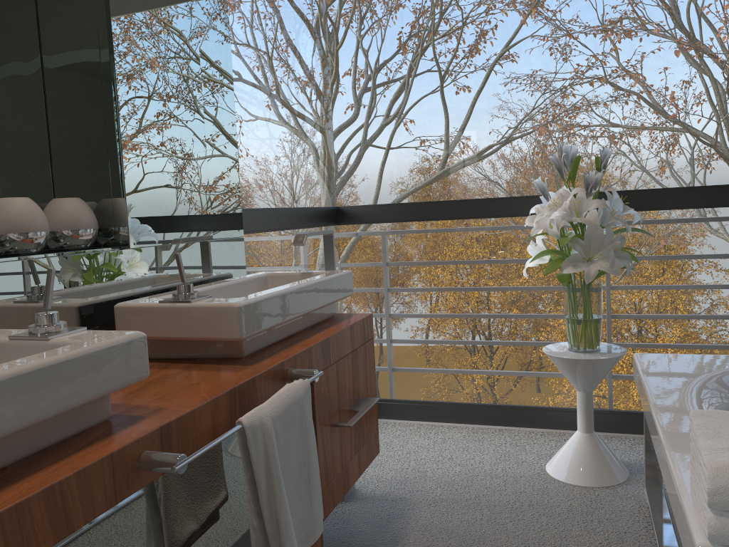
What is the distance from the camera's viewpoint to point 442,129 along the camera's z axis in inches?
203

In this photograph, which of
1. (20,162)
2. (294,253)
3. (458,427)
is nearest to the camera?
(20,162)

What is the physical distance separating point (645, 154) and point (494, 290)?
2701 millimetres

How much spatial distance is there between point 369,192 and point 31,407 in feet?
15.8

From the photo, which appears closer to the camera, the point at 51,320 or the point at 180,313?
the point at 51,320

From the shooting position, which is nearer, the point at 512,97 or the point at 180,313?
the point at 180,313

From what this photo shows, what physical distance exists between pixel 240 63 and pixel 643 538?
3.73 m

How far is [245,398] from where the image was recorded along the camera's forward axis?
51.8 inches

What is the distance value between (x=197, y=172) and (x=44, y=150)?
43cm

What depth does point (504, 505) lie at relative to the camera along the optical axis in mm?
2210

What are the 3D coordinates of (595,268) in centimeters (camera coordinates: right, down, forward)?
(80, 0, 220)

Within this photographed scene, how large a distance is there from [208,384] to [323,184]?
13.8 meters

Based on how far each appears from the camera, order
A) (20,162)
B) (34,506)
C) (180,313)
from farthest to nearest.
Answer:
(20,162), (180,313), (34,506)

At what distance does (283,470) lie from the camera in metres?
1.28

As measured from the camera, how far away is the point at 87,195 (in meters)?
1.68

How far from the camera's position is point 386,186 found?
5503 millimetres

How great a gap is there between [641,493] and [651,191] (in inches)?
48.6

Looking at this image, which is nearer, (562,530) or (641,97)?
(562,530)

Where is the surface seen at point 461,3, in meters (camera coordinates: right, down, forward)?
(0.81, -2.19, 5.23)

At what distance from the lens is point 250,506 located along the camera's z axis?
48.0 inches

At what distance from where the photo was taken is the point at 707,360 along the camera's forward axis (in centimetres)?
207

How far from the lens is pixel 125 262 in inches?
65.3

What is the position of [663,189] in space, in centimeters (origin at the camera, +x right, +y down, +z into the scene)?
(127, -33, 268)
